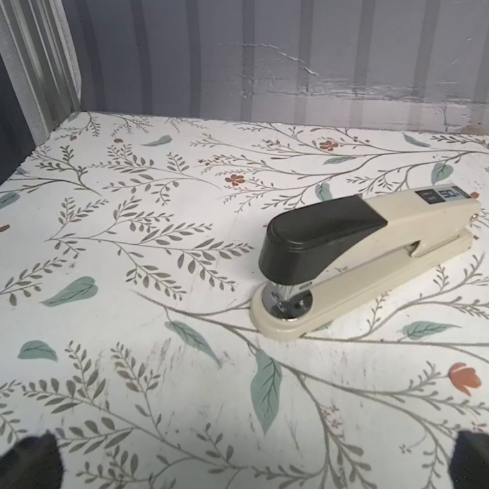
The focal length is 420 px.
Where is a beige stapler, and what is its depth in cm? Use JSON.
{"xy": [389, 237], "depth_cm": 22.8}
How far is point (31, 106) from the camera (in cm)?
44.3
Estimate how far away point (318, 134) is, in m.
0.386
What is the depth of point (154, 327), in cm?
23.7
